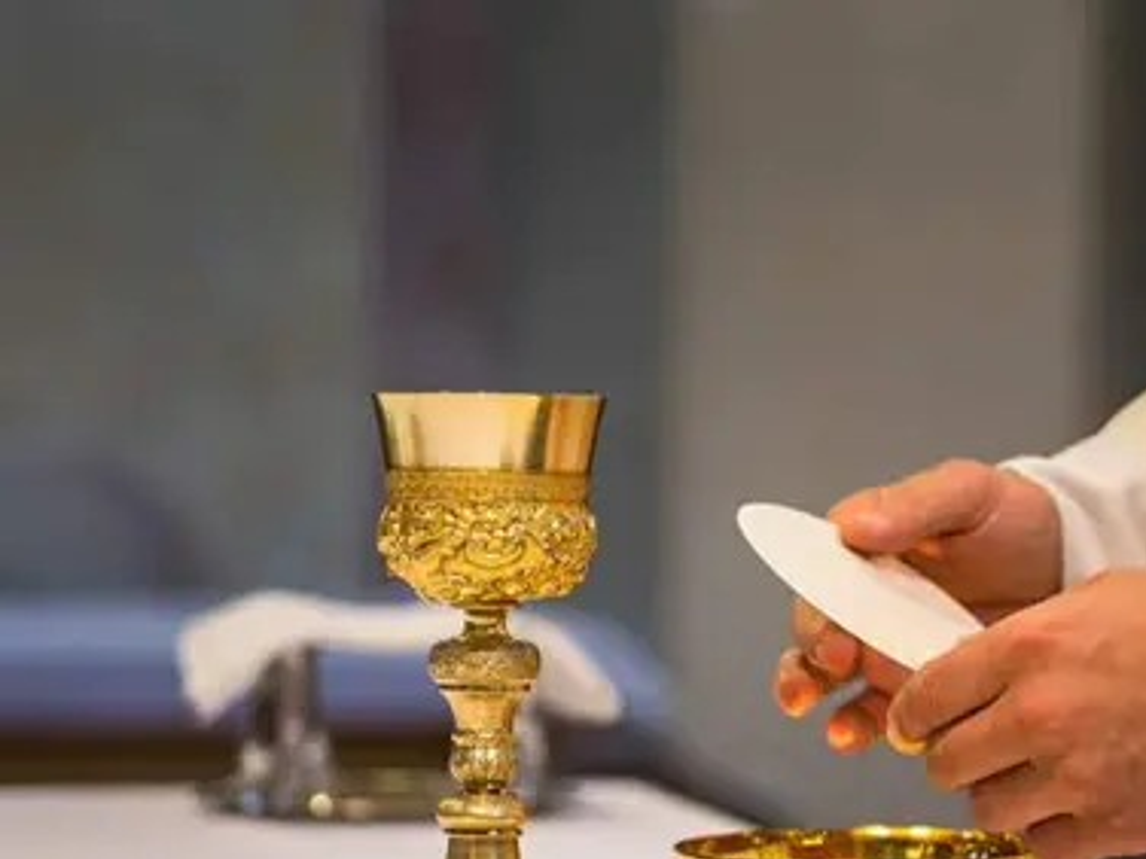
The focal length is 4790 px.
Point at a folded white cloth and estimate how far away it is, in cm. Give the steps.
Pixel: (370, 632)
Edges: (181, 635), (601, 668)
Size in pixels = sqrt((601 - 181)^2 + (668 - 635)^2) = 421 px
Physical size ≈ 23.1 cm
Depth = focal length * physical size / size in pixels = 4790 * 23.1 / 421 = 262.8 cm
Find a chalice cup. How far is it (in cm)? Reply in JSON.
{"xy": [480, 565], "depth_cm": 163.2}
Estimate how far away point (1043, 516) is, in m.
1.960
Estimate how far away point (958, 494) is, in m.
1.909
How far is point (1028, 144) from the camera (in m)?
3.527
